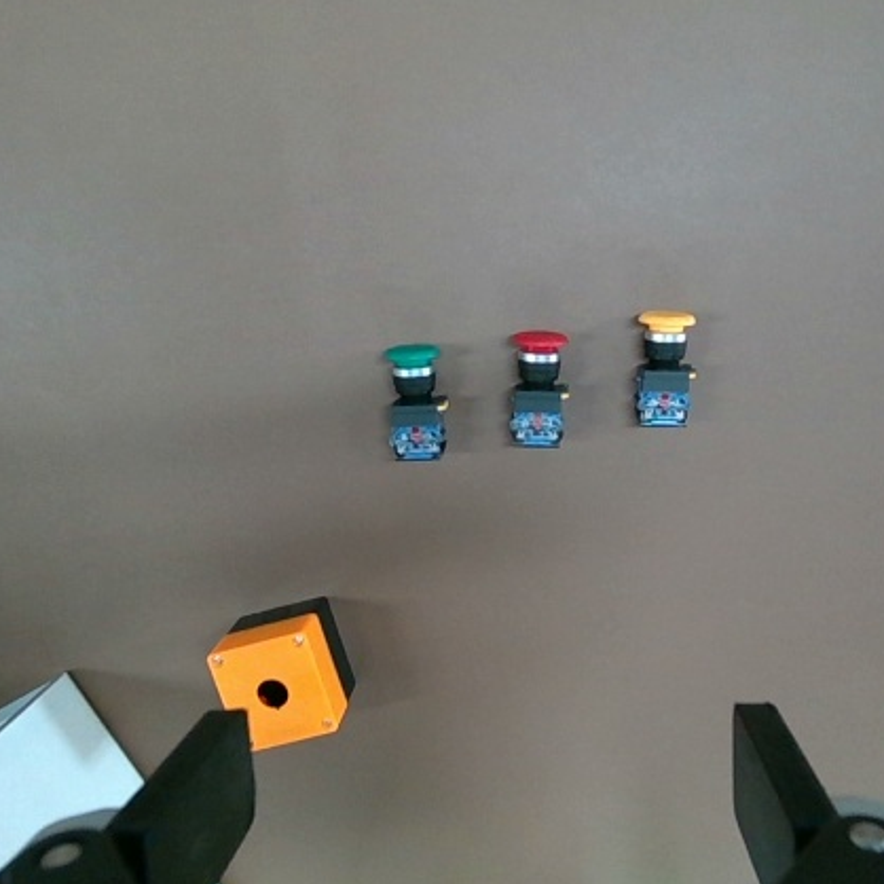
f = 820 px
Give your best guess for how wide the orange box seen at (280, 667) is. 8.9cm
